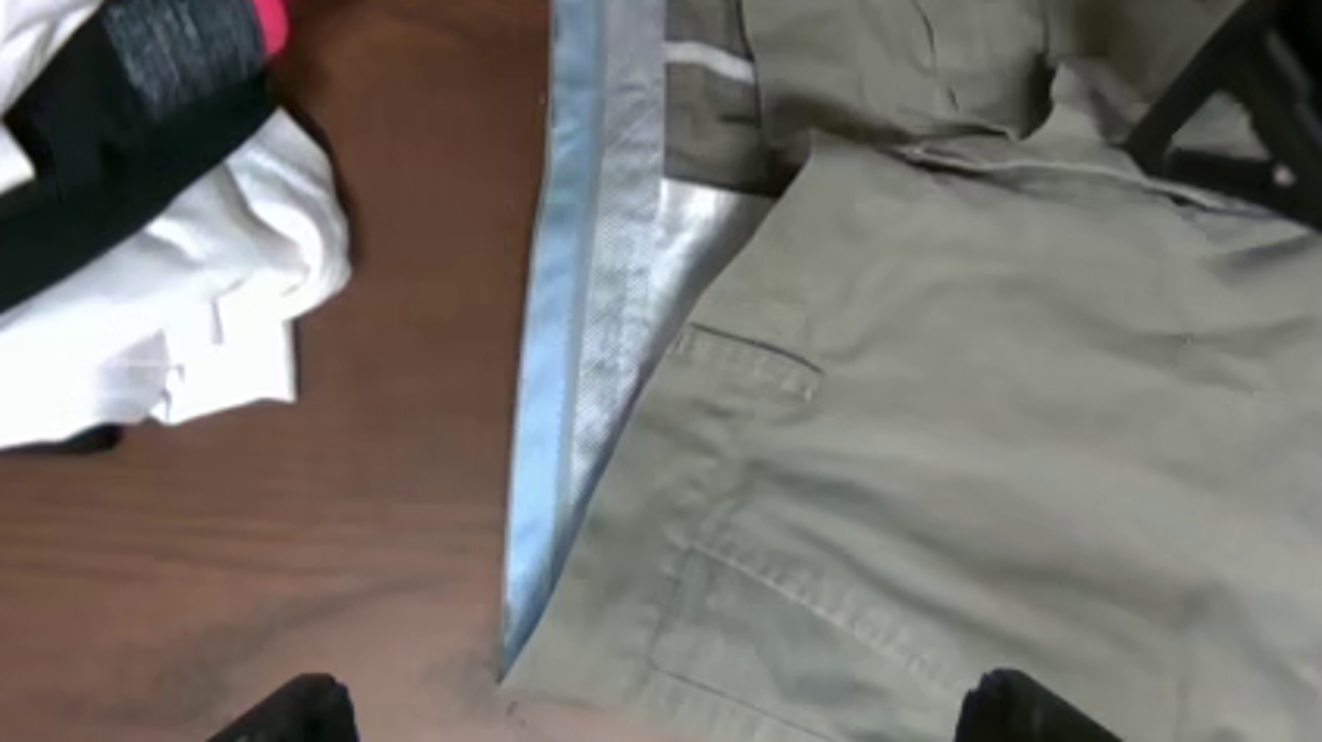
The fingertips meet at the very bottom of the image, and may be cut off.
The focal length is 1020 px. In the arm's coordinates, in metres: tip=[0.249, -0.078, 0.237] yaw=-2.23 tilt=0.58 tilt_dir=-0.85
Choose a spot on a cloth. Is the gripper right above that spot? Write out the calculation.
Cloth: at (148, 339)
Spot straight below the gripper: (569, 545)
Offset right in the picture ≈ -0.125 m
Offset up in the picture ≈ 0.061 m
Picture right, in the arm's axes = (cos(yaw), sin(yaw)) = (cos(-2.23), sin(-2.23)) = (-0.612, -0.790)
Picture up, in the arm's axes = (-sin(yaw), cos(yaw)) = (0.790, -0.612)
Move = offset right · picture right + offset up · picture up = -0.125 · (-0.612, -0.790) + 0.061 · (0.790, -0.612) = (0.125, 0.061) m
New position = tip + move = (0.249, -0.078) + (0.125, 0.061) = (0.374, -0.017) m
Distance to move = √(0.125² + 0.061²) = 0.139 m
Lined up (within 0.02 m)? 0.139 ≥ 0.02, so no
